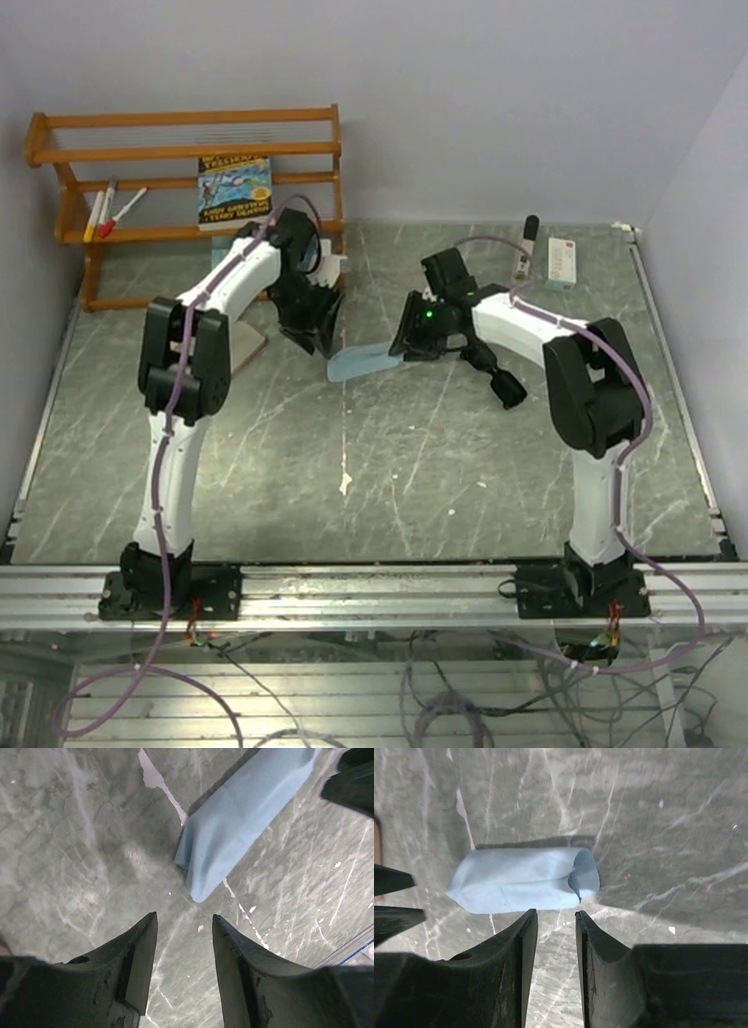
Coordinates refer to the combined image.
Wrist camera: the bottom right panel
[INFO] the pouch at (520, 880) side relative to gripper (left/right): Left.
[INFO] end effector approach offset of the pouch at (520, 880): 2.8 cm.
